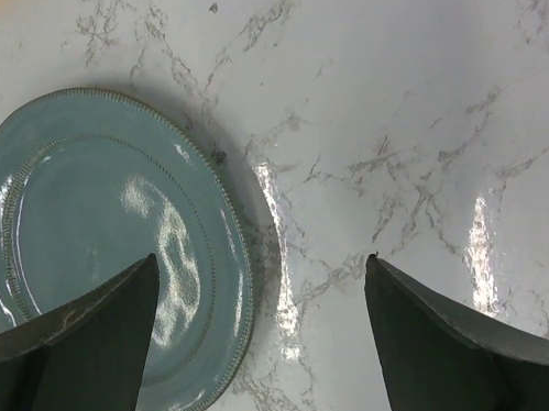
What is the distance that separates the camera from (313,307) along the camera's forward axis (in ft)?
0.796

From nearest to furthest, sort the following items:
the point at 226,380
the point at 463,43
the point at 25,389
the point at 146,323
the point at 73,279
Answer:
1. the point at 25,389
2. the point at 146,323
3. the point at 463,43
4. the point at 226,380
5. the point at 73,279

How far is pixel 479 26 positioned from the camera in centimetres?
19.4

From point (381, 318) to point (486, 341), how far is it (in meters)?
0.053

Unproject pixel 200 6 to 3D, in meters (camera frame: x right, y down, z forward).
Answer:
(-0.041, -0.110, 0.237)

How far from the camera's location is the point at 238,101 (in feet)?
0.782

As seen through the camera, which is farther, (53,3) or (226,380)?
(53,3)

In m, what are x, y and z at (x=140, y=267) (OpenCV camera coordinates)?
(-0.041, 0.019, 0.132)

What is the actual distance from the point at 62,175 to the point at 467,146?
24.0cm

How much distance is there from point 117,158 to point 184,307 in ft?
0.326

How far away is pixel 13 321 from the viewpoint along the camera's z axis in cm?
30.4

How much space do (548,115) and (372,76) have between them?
0.261ft

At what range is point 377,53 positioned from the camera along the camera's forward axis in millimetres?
210

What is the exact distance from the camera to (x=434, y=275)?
0.714ft

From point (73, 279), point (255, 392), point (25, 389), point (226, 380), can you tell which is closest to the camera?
point (25, 389)

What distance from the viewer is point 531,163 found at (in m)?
0.196

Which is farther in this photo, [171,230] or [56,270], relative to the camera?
[56,270]

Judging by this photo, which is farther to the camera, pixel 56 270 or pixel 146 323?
pixel 56 270

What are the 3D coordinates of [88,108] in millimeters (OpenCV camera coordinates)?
(-109, -57, 250)

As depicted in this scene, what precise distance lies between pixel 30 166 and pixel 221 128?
137mm

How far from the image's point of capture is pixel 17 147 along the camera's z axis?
0.274 meters

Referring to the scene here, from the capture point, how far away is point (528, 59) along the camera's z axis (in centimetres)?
19.0

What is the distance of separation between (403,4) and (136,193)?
0.591 ft
